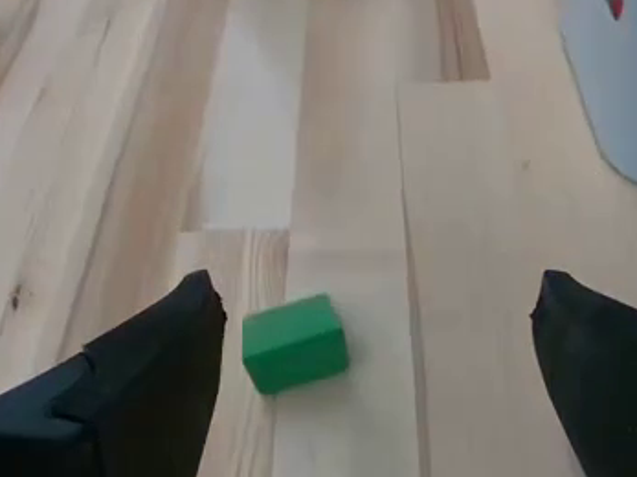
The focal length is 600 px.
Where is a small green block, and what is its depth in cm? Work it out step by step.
Location: (294, 342)
Edge pixels: (243, 360), (343, 329)
Apparent size = √((343 − 243)² + (360 − 329)²) = 105 px
Real size ≈ 3.1 cm
Distance from the camera = focal length × real size / apparent size = 600 × 3.1 / 105 = 17.7 cm
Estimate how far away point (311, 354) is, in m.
0.18
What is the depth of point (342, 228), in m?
0.23
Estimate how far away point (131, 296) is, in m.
0.22
